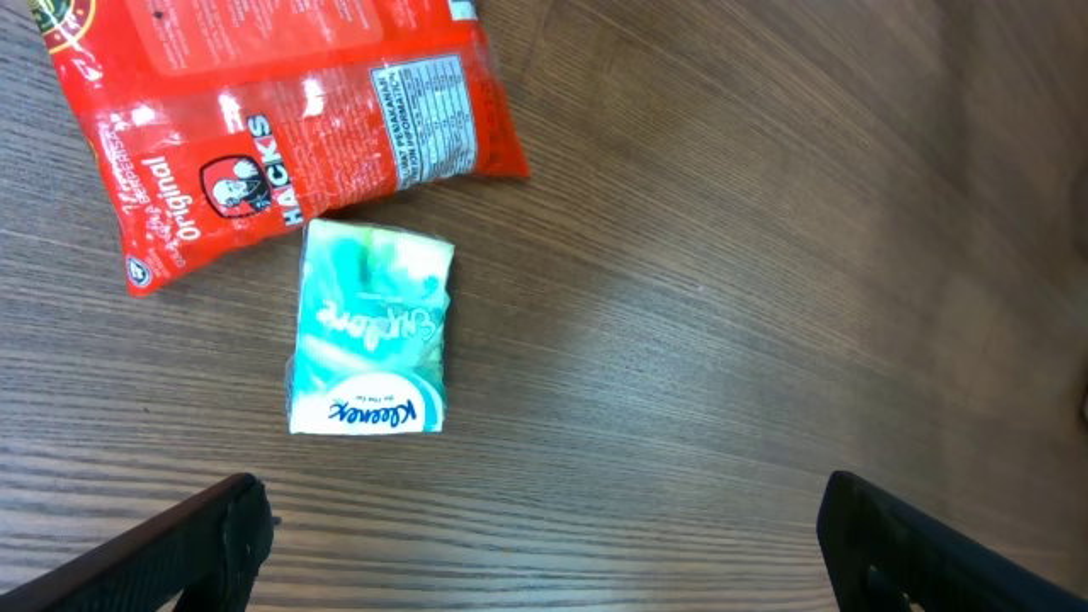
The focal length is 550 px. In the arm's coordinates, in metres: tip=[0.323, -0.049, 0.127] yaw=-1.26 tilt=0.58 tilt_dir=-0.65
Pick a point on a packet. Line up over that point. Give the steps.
Packet: at (368, 390)
Where the gripper would land: (391, 363)
Error right in the image ~ -0.008 m
Error up in the image ~ -0.008 m
Image right, in the arm's axes = (cos(yaw), sin(yaw)) = (cos(-1.26), sin(-1.26)) = (0.306, -0.952)
Image up, in the arm's axes = (-sin(yaw), cos(yaw)) = (0.952, 0.306)
Move = error right * image right + error up * image up = -0.008 * (0.306, -0.952) + (-0.008) * (0.952, 0.306) = (-0.010, 0.005) m
Goal = tip + move = (0.323, -0.049) + (-0.010, 0.005) = (0.313, -0.044) m
Length of the move = sqrt((-0.010)**2 + 0.005**2) = 0.011 m
Lined up to begin with (within 0.02 m)? 0.011 < 0.02, so yes
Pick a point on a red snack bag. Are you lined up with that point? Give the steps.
Red snack bag: at (269, 109)
Where the gripper would land: (391, 363)
Error right in the image ~ -0.034 m
Error up in the image ~ 0.080 m
Image right, in the arm's axes = (cos(yaw), sin(yaw)) = (cos(-1.26), sin(-1.26)) = (0.306, -0.952)
Image up, in the arm's axes = (-sin(yaw), cos(yaw)) = (0.952, 0.306)
Move = error right * image right + error up * image up = -0.034 * (0.306, -0.952) + 0.080 * (0.952, 0.306) = (0.066, 0.057) m
Goal = tip + move = (0.323, -0.049) + (0.066, 0.057) = (0.389, 0.008) m
Length of the move = sqrt(0.066**2 + 0.057**2) = 0.087 m
Lined up (within 0.02 m)? 0.087 >= 0.02, so no
